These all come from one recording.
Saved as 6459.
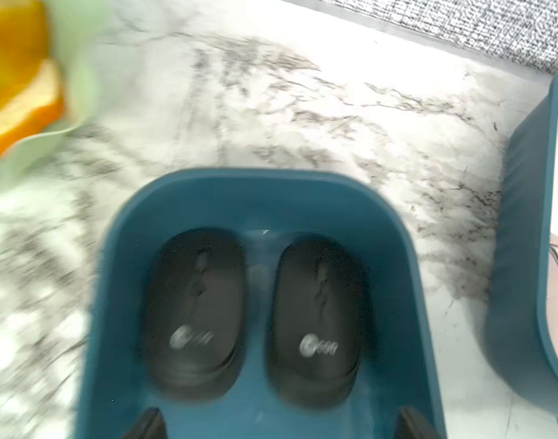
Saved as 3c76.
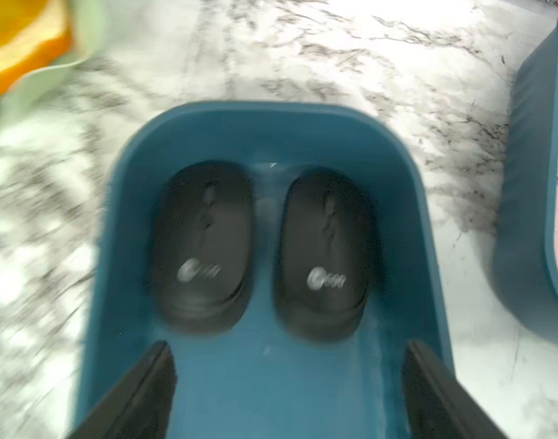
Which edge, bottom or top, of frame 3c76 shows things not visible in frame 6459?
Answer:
Bottom.
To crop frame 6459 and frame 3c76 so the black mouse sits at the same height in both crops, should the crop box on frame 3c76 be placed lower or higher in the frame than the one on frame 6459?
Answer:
Higher.
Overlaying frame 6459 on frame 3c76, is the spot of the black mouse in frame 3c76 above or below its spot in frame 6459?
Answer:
Above.
